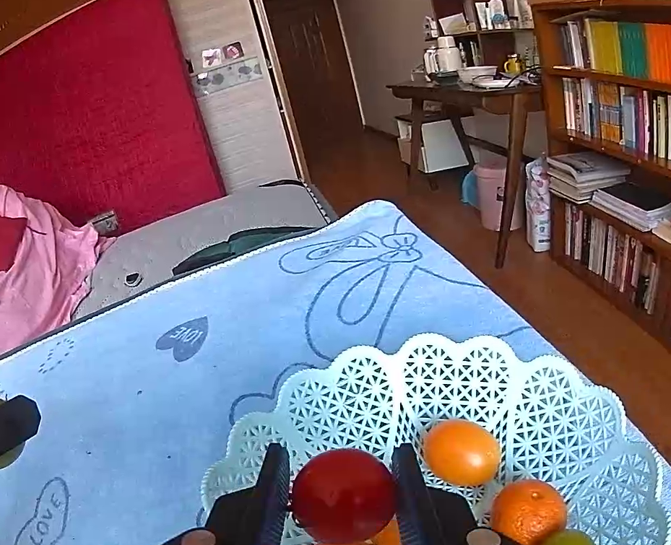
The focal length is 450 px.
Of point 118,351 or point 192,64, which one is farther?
point 192,64

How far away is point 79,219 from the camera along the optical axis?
2861mm

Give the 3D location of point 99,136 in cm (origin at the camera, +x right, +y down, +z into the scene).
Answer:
(-163.7, -102.4, 272.3)

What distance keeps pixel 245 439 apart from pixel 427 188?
291.5 cm

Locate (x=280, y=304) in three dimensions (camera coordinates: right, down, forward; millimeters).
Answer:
(-55, 32, 445)

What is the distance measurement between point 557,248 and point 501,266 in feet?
0.912

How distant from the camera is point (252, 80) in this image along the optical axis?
3201mm

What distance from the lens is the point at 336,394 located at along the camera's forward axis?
0.261m

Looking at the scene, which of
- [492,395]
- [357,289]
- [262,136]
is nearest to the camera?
[492,395]

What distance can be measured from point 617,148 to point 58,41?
3381 mm

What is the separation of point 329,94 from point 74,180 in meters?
3.482

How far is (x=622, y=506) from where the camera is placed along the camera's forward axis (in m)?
0.157

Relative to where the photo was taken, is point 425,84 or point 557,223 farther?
point 425,84

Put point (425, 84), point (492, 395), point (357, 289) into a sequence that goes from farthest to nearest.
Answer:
1. point (425, 84)
2. point (357, 289)
3. point (492, 395)

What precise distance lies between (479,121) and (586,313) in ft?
5.379

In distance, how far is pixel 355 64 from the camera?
5032 mm

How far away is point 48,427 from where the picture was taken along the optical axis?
361 millimetres

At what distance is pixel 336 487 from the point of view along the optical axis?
104mm

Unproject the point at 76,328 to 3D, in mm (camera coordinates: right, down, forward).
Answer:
(-364, 66, 548)

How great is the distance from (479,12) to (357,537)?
2326 mm

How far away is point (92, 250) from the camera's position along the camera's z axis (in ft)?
6.484

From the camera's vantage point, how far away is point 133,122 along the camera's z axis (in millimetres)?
2751

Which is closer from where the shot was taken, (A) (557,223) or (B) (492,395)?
(B) (492,395)
